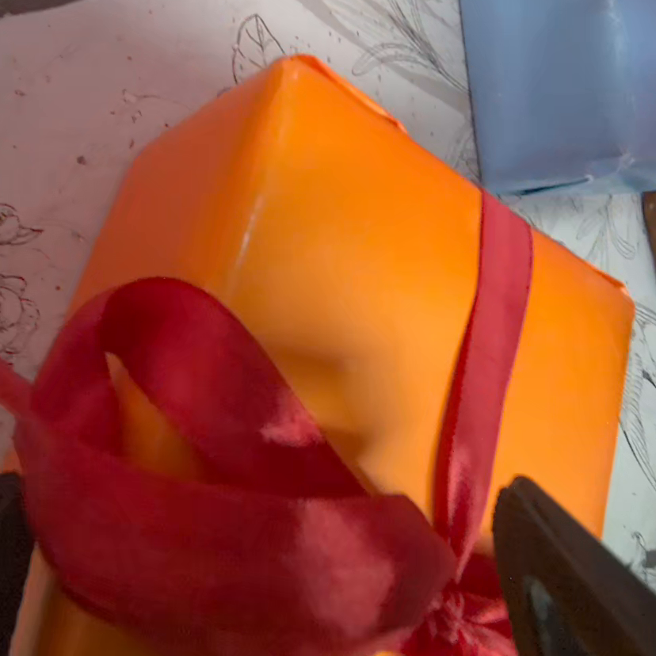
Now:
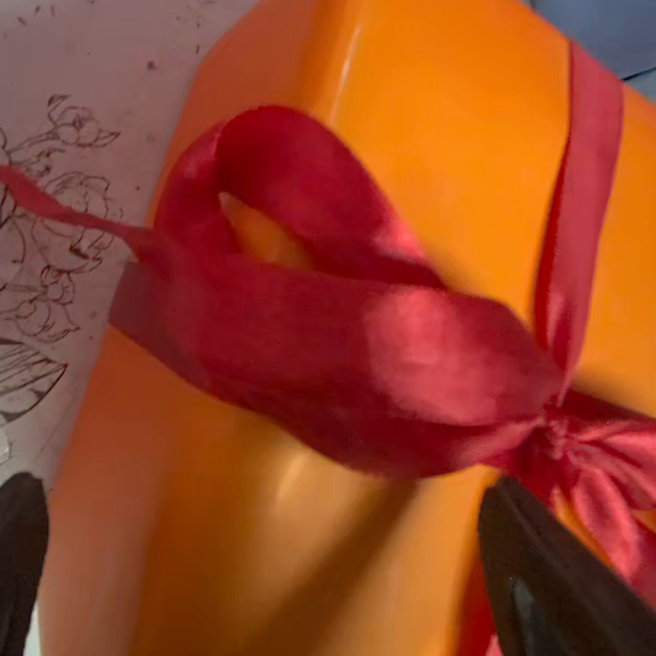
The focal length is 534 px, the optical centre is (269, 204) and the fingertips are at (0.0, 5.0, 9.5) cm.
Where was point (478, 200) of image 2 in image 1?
[380, 368]
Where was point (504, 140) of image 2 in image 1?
[409, 305]
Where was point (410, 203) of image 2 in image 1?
[306, 382]
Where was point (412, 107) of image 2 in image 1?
[312, 278]
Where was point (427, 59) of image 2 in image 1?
[333, 225]
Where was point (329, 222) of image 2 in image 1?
[216, 414]
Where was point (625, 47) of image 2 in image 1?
[553, 156]
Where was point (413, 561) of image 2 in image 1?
out of view
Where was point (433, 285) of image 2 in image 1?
[326, 487]
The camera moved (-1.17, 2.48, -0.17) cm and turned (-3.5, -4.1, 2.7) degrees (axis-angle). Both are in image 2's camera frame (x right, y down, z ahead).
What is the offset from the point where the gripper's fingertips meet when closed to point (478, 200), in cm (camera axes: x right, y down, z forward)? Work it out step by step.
Same point in image 1: (380, 368)
Lens distortion: small
Without the rotation = (380, 368) rotated by (3.5, 4.1, -2.7) degrees = (425, 329)
Disparity in y = 329 - 200 = 129 px
Pixels from centre = 329 - 204 = 125 px
Depth = (focal length * move down - pixels from centre * move ahead) / disparity = (534 * 2.48 - 125 * (-0.17)) / 129 = (1324.32 - (-21.25)) / 129 = 1345.57 / 129 = 10.4 cm
Right of the camera = (x - centre x) * depth / focal length = (478 - 269) * 10.4 / 534 = 4.1 cm
Down from the camera = (y - centre y) * depth / focal length = (200 - 204) * 10.4 / 534 = -0.1 cm
Offset = (right, down, depth) - fingertips = (4.1, -0.1, 10.4) - (0.0, 5.0, 9.5) = (4.1, -5.1, 0.9) cm
Between the fingers? no
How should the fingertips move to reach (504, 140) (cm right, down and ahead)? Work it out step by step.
Same point in image 1: (409, 305)
Lens distortion: small, but non-square pixels can throw off triangulation
Depth ≈ 11.7 cm
Right of the camera = (x - centre x) * depth / focal length = (504 - 269) * 11.7 / 534 = 5.1 cm
Down from the camera = (y - centre y) * depth / focal length = (140 - 204) * 11.7 / 534 = -1.4 cm
Offset = (right, down, depth) - fingertips = (5.1, -1.4, 11.7) - (0.0, 5.0, 9.5) = (5.1, -6.4, 2.2) cm
Between the fingers? no
